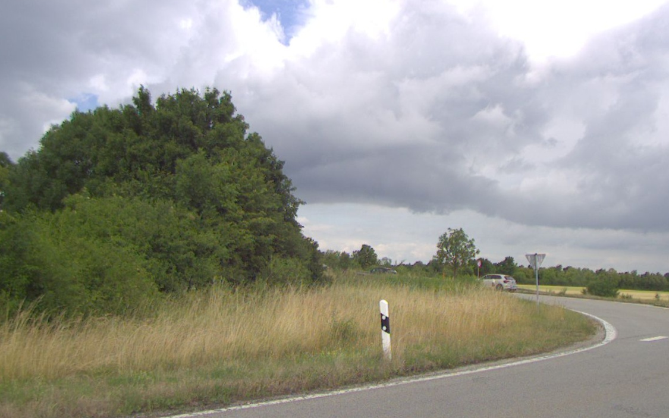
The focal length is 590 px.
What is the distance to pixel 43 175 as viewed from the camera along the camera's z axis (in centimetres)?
2981

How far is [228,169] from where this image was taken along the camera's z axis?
26.2 m

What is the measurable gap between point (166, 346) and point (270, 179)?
20864 mm

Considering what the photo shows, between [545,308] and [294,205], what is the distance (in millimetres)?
16210

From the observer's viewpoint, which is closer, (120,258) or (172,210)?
(120,258)

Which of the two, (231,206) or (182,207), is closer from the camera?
(182,207)

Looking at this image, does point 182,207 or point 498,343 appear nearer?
point 498,343

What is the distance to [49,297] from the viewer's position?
1166 cm

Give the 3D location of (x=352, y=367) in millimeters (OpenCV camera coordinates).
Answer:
(245, 2134, 8062)

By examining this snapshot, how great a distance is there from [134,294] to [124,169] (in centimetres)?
1377

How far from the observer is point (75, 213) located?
20335mm

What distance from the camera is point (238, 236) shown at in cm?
2358

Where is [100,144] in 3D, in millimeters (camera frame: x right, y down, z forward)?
(-11201, -2966, 28042)

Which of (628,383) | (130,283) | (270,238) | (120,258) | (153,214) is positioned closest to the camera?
(628,383)

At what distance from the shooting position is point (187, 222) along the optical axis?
2173cm

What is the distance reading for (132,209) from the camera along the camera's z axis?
818 inches

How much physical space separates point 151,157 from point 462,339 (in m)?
19.9

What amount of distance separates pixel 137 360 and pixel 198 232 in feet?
43.7

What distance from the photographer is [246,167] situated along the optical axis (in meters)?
26.7

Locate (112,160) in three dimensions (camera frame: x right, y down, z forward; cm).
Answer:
(-1094, -226, 2878)

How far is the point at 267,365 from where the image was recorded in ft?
24.8

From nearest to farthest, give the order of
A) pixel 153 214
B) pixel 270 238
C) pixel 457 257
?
pixel 153 214 → pixel 270 238 → pixel 457 257

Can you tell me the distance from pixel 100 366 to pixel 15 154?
30629mm
